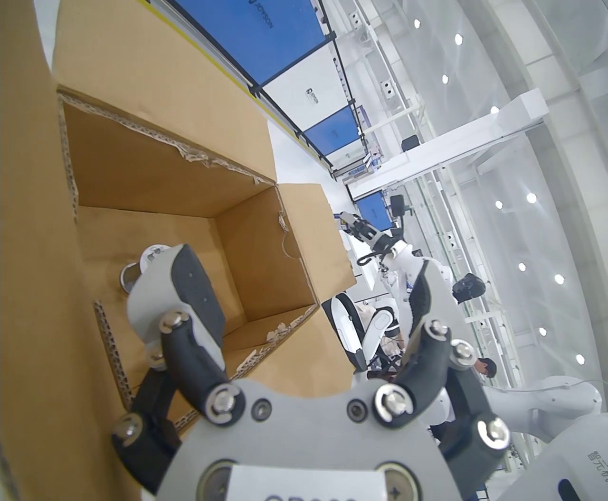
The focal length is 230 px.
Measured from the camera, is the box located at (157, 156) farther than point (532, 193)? No
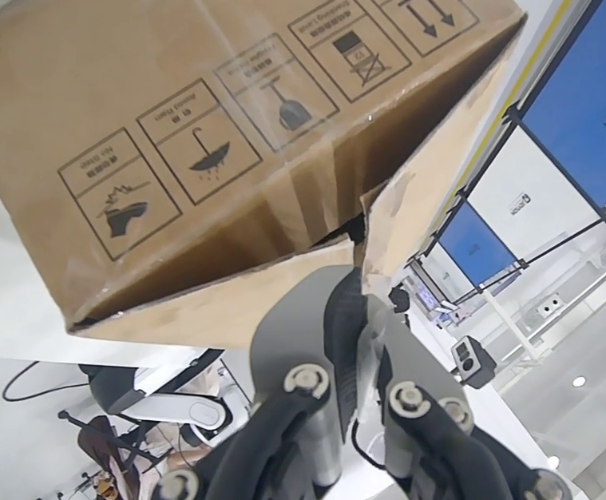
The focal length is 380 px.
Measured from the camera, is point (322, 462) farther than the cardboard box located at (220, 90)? No
